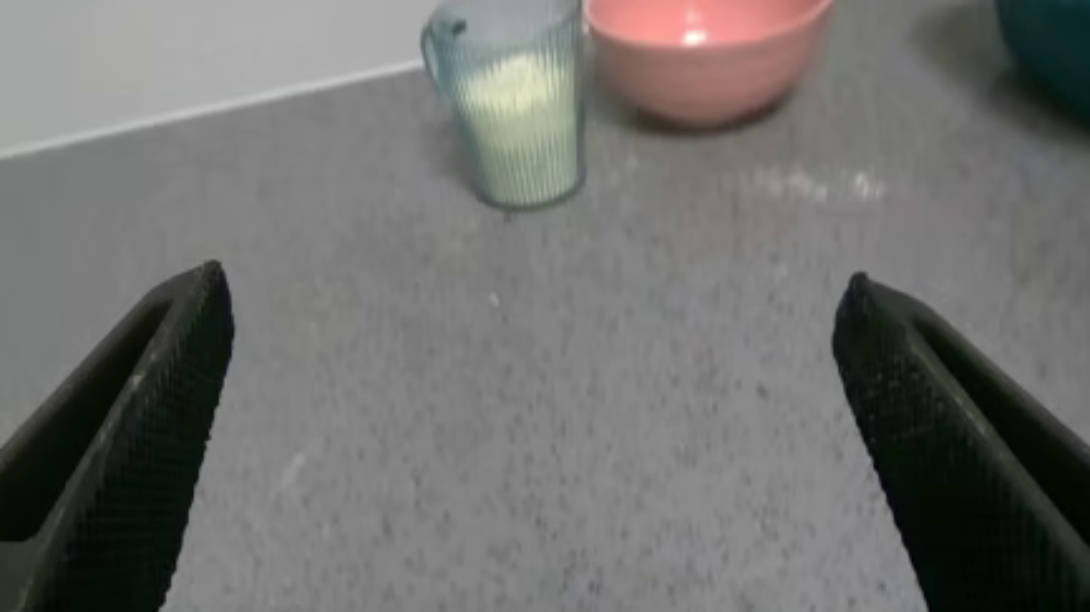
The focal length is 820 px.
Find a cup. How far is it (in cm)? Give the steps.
Location: (514, 91)
Edge pixels: (439, 93), (585, 93)
Size in the image = 585 - 439 = 146 px
True size ~ 8.1 cm
Depth = focal length * true size / size in the image = 820 * 8.1 / 146 = 45.5 cm
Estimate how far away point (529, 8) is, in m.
0.47
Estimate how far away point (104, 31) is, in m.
0.64
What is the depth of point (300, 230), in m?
0.52
